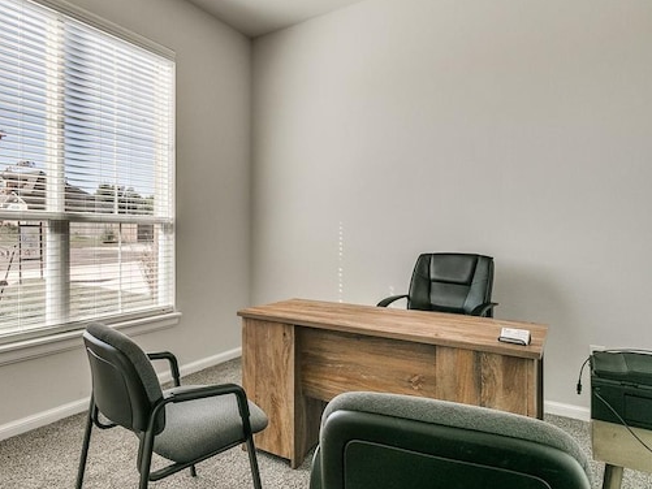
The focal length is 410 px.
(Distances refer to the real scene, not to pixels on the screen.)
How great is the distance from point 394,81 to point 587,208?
1636 millimetres

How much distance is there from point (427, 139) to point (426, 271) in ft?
3.33

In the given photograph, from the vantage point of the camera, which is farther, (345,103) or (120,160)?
(345,103)

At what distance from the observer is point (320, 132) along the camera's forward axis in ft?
11.9

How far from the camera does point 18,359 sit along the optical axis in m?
2.30

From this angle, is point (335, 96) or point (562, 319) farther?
point (335, 96)

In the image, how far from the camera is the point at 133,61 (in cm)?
295

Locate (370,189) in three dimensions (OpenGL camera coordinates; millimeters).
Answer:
(357, 456, -3401)

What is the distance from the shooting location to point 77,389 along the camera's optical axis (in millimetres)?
2620

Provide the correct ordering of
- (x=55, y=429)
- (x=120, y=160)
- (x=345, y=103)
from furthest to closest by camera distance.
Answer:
(x=345, y=103), (x=120, y=160), (x=55, y=429)

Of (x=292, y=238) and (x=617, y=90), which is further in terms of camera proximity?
(x=292, y=238)

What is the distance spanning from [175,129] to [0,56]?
1206 millimetres

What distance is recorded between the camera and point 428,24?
3.11 m

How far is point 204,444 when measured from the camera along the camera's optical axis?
1.41 metres

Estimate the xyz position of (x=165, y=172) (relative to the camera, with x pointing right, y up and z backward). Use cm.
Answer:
(-128, 58, -325)

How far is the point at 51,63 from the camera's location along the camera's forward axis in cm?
244

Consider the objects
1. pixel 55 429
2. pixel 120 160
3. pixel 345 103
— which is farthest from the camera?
pixel 345 103

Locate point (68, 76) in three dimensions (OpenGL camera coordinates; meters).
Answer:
(-1.63, 1.07, -2.54)

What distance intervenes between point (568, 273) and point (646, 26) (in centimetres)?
150

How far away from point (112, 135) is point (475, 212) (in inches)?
103

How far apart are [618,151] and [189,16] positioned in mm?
3259

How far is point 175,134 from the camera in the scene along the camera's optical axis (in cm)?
324

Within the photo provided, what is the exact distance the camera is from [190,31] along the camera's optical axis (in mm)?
3360
